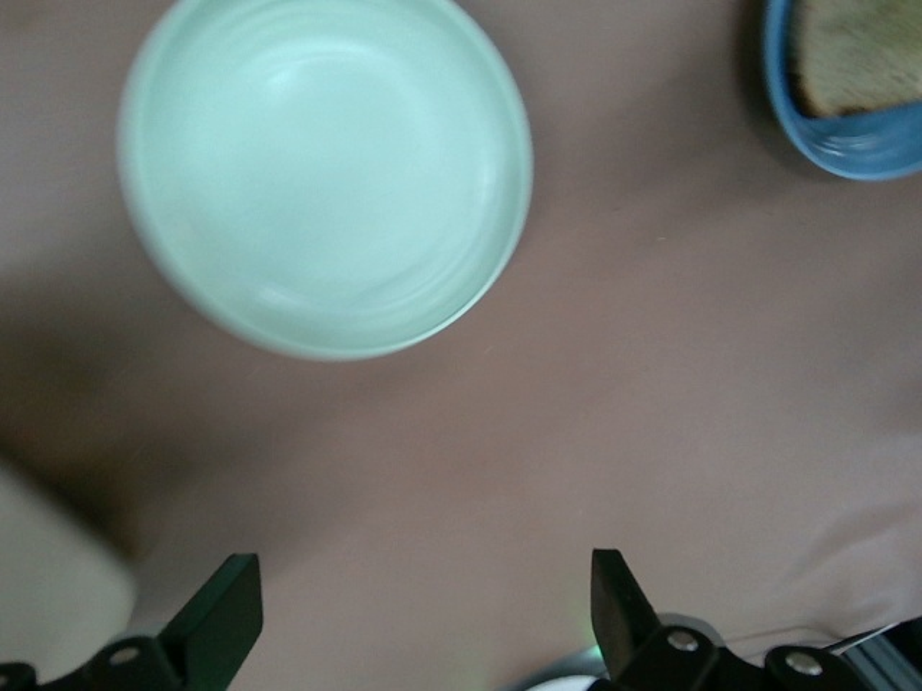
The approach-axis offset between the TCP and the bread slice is 0.165m.
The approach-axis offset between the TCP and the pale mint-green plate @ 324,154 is 0.145m.
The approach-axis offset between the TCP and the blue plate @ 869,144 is 0.206m.
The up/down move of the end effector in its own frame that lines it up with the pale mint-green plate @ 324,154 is 0.155m up.
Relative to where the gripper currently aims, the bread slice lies 0.228m to the right and 0.217m up.
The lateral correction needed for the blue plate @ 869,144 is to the right.
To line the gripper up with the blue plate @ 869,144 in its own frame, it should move 0.268m to the right and 0.177m up.
